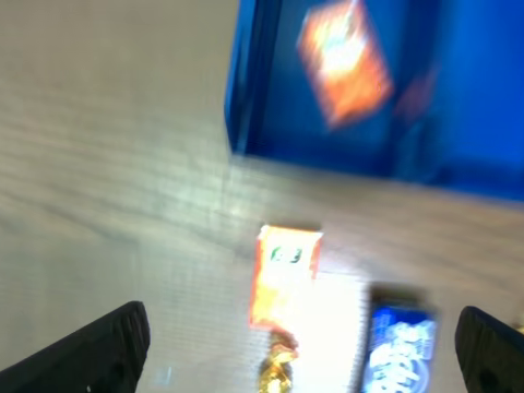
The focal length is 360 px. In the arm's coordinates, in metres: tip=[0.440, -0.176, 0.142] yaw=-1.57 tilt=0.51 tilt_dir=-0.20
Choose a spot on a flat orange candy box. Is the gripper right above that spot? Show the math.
Flat orange candy box: pixel (284, 273)
Spot straight below the gripper: (284, 256)
Gap right in the picture ≈ 0.000 m
Gap up in the picture ≈ -0.012 m
Picture right, in the arm's axes = (cos(yaw), sin(yaw)) = (cos(-1.57), sin(-1.57)) = (0.001, -1.000)
Picture up, in the arm's axes = (-sin(yaw), cos(yaw)) = (1.000, 0.001)
Move = gap right * picture right + gap up * picture up = 0.000 * (0.001, -1.000) + (-0.012) * (1.000, 0.001) = (-0.012, 0.000) m
Goal = tip + move = (0.440, -0.176) + (-0.012, 0.000) = (0.428, -0.176) m
Length of the move = sqrt((-0.012)^2 + 0.000^2) = 0.012 m
Lined up (within 0.02 m)? 0.012 < 0.02, so yes
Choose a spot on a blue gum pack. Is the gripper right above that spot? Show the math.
Blue gum pack: pixel (399, 344)
Spot straight below the gripper: (284, 256)
Gap right in the picture ≈ 0.074 m
Gap up in the picture ≈ -0.054 m
Picture right, in the arm's axes = (cos(yaw), sin(yaw)) = (cos(-1.57), sin(-1.57)) = (0.001, -1.000)
Picture up, in the arm's axes = (-sin(yaw), cos(yaw)) = (1.000, 0.001)
Move = gap right * picture right + gap up * picture up = 0.074 * (0.001, -1.000) + (-0.054) * (1.000, 0.001) = (-0.054, -0.074) m
Goal = tip + move = (0.440, -0.176) + (-0.054, -0.074) = (0.386, -0.250) m
Length of the move = sqrt((-0.054)^2 + (-0.074)^2) = 0.092 m
Lined up (within 0.02 m)? 0.092 >= 0.02, so no
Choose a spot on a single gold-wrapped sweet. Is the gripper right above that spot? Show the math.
Single gold-wrapped sweet: pixel (276, 366)
Spot straight below the gripper: (284, 256)
Gap right in the picture ≈ -0.004 m
Gap up in the picture ≈ -0.078 m
Picture right, in the arm's axes = (cos(yaw), sin(yaw)) = (cos(-1.57), sin(-1.57)) = (0.001, -1.000)
Picture up, in the arm's axes = (-sin(yaw), cos(yaw)) = (1.000, 0.001)
Move = gap right * picture right + gap up * picture up = -0.004 * (0.001, -1.000) + (-0.078) * (1.000, 0.001) = (-0.078, 0.004) m
Goal = tip + move = (0.440, -0.176) + (-0.078, 0.004) = (0.362, -0.172) m
Length of the move = sqrt((-0.078)^2 + 0.004^2) = 0.078 m
Lined up (within 0.02 m)? 0.078 >= 0.02, so no
